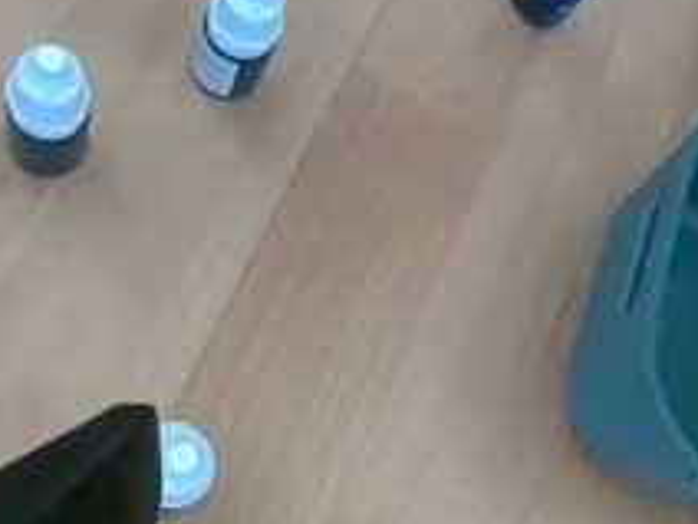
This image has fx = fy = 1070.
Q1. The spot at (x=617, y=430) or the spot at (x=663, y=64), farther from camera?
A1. spot at (x=663, y=64)

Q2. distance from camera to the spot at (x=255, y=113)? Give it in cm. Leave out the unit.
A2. 28.6

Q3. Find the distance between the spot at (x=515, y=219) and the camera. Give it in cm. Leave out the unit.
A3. 30.0

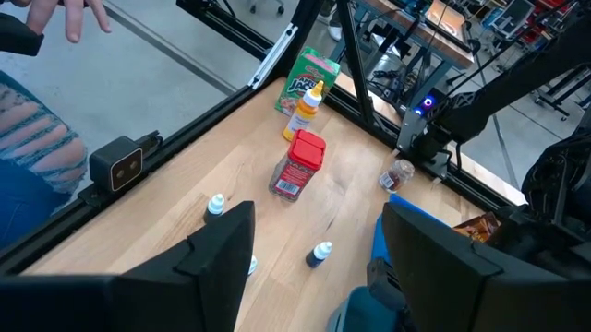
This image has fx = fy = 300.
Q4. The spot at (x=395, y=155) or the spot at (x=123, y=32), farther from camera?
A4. spot at (x=123, y=32)

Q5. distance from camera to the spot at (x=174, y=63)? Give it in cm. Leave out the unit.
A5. 190.9

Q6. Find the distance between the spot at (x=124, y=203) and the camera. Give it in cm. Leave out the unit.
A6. 33.9

